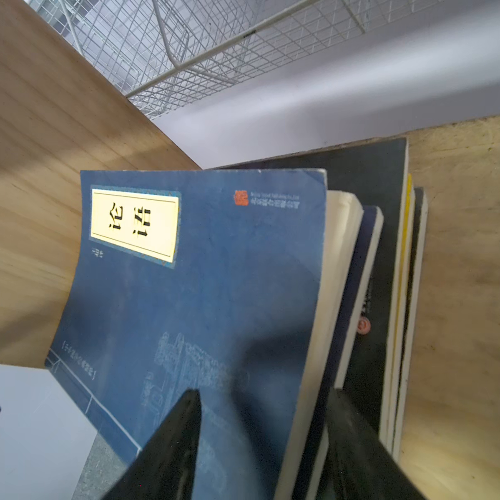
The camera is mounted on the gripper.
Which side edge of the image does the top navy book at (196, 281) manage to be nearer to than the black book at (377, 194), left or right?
Left
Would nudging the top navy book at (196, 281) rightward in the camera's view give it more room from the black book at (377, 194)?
No
